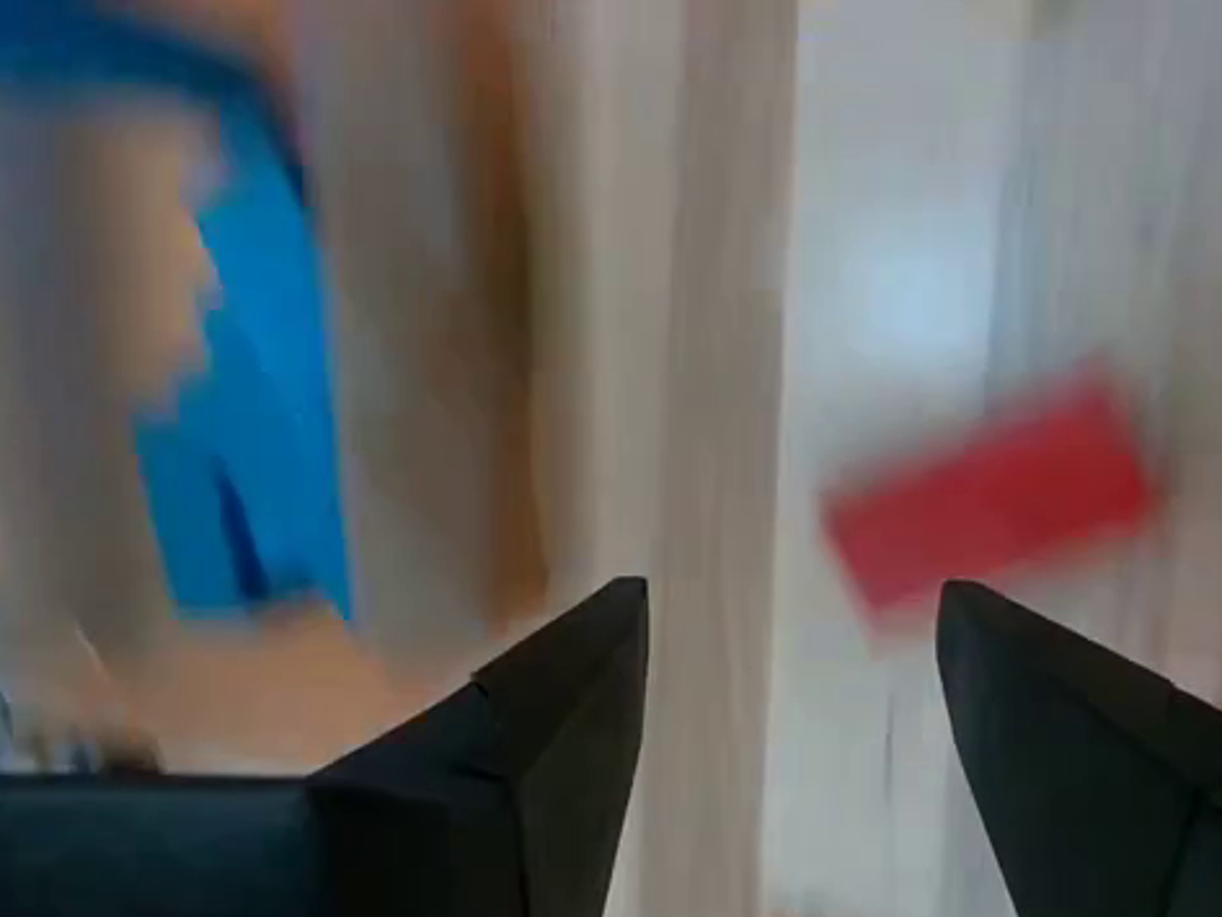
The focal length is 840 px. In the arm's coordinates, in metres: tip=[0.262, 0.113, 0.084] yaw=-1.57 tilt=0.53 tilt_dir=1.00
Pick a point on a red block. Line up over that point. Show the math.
Red block: pixel (993, 492)
Going straight down, the gripper lands at: (914, 549)
Offset right in the image ~ 0.014 m
Offset up in the image ~ 0.012 m
Image right, in the arm's axes = (cos(yaw), sin(yaw)) = (cos(-1.57), sin(-1.57)) = (0.001, -1.000)
Image up, in the arm's axes = (-sin(yaw), cos(yaw)) = (1.000, 0.001)
Move = offset right * image right + offset up * image up = 0.014 * (0.001, -1.000) + 0.012 * (1.000, 0.001) = (0.012, -0.014) m
Target = tip + move = (0.262, 0.113) + (0.012, -0.014) = (0.274, 0.099) m
Length of the move = sqrt(0.012**2 + (-0.014)**2) = 0.018 m
Lined up before moving (within 0.02 m)? 0.018 < 0.02, so yes
